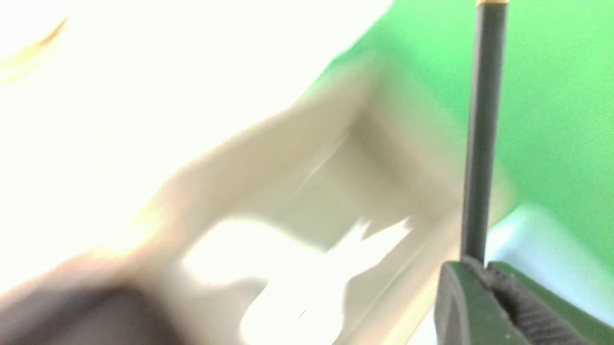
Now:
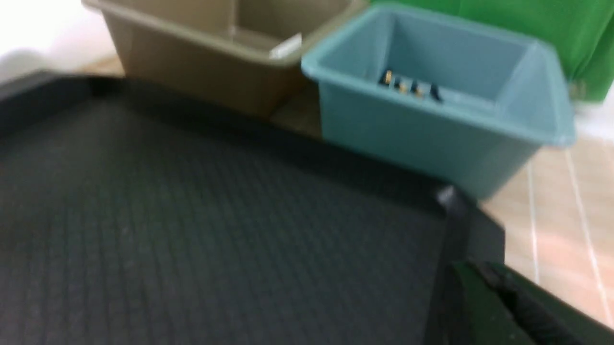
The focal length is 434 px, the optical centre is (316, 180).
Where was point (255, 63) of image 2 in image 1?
out of view
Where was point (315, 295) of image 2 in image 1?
out of view
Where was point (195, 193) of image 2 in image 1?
out of view
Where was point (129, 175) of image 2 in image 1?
out of view
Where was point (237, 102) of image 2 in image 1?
out of view
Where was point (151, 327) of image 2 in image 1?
out of view
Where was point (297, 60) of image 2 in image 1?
out of view
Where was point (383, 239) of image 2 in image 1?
out of view
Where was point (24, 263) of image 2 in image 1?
out of view
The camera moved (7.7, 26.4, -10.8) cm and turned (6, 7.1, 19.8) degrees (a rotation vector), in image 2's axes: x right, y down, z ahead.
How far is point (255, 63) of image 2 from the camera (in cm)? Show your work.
In image 1: out of view, so can't triangulate
Estimated depth ≈ 38.3 cm
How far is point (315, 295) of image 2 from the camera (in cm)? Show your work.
In image 1: out of view, so can't triangulate
Estimated depth ≈ 29.1 cm
